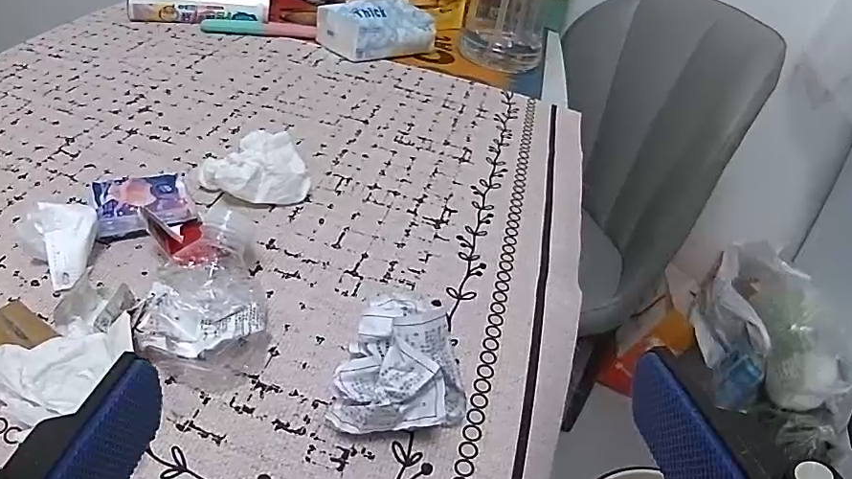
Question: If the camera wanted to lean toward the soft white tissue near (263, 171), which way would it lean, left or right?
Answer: Left.

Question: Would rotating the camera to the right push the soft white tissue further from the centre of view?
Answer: Yes.

